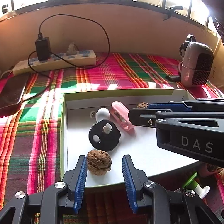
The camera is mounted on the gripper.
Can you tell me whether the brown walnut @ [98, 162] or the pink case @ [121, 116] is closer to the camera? brown walnut
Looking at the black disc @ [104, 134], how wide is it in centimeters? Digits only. 4.1
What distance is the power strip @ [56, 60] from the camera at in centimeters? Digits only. 33.0
